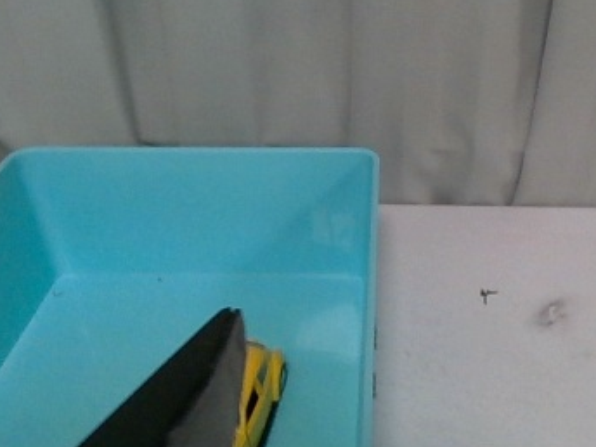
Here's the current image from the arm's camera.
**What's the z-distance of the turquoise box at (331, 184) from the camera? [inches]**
18.1 inches.

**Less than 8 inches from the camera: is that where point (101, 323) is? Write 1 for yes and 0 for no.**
0

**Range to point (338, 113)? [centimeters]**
51.1 centimeters.

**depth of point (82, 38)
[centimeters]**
48.6 centimeters.

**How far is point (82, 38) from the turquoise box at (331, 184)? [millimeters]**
200 millimeters.

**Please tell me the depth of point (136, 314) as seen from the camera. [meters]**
0.486 meters.

